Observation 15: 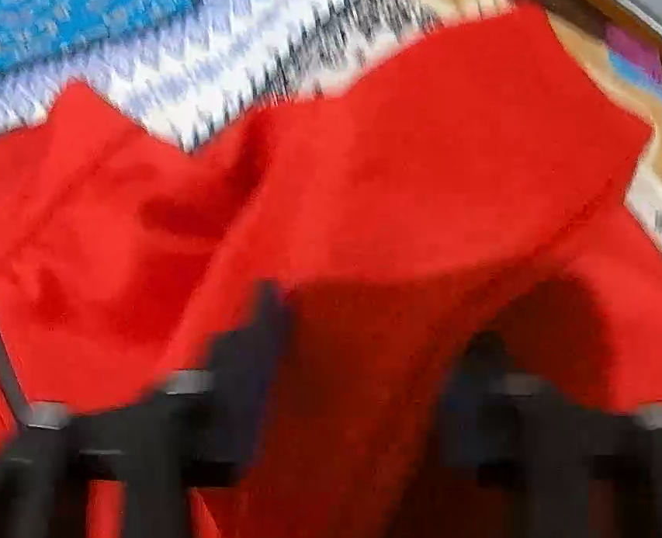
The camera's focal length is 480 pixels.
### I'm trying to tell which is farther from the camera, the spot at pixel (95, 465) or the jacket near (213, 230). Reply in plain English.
Of the two, the spot at pixel (95, 465) and the jacket near (213, 230), the farther is the jacket near (213, 230).

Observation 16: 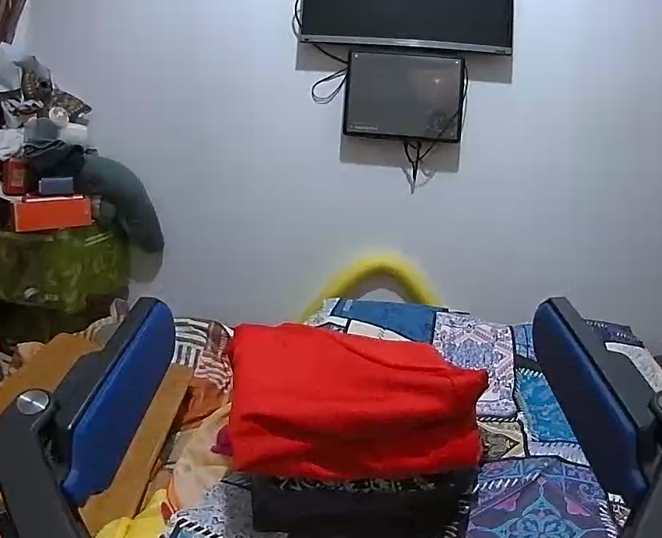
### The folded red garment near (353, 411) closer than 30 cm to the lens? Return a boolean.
false

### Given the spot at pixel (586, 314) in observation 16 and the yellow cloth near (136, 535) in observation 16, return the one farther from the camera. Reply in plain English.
Of the spot at pixel (586, 314) in observation 16 and the yellow cloth near (136, 535) in observation 16, the one sitting further away is the spot at pixel (586, 314) in observation 16.

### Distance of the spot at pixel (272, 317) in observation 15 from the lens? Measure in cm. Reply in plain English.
The spot at pixel (272, 317) in observation 15 is at a depth of 10.6 cm.

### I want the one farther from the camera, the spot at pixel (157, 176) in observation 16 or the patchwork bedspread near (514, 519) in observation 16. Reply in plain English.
Between the spot at pixel (157, 176) in observation 16 and the patchwork bedspread near (514, 519) in observation 16, the object deeper in the scene is the spot at pixel (157, 176) in observation 16.

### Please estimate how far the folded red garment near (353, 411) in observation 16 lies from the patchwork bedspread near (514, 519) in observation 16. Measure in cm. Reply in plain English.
The real-world distance between the folded red garment near (353, 411) in observation 16 and the patchwork bedspread near (514, 519) in observation 16 is approximately 25.5 cm.

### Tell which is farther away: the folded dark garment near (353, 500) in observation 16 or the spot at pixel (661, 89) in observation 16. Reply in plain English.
Checking the folded dark garment near (353, 500) in observation 16 against the spot at pixel (661, 89) in observation 16, the farther from the camera turns out to be the spot at pixel (661, 89) in observation 16.

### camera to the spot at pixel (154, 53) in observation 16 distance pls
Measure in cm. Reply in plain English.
The range from the camera to the spot at pixel (154, 53) in observation 16 is 151.9 cm.

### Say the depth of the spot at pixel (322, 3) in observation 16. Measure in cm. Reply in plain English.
The spot at pixel (322, 3) in observation 16 has a depth from the camera of 135.3 cm.

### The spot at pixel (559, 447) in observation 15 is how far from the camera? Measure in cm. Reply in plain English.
From where the picture was taken, the spot at pixel (559, 447) in observation 15 is about 6.5 cm away.

